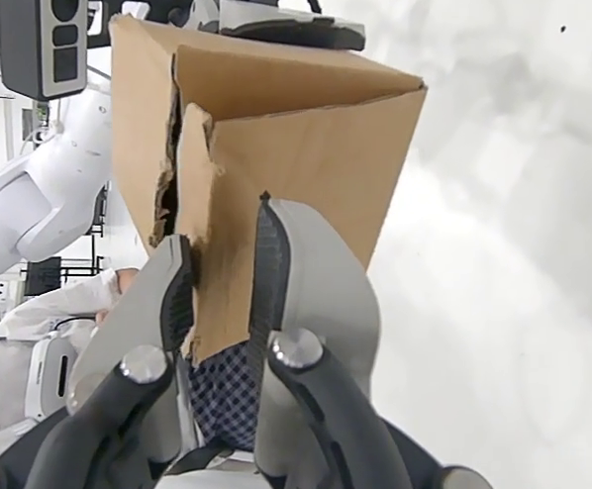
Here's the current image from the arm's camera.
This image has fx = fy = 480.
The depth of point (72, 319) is 86.0 centimeters.
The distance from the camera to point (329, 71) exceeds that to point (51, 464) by 7.6 centimeters.
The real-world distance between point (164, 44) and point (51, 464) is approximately 11.5 centimeters.
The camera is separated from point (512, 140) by 29.2 centimeters.
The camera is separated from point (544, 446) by 28.0 centimeters.
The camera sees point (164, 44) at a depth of 13.4 centimeters.
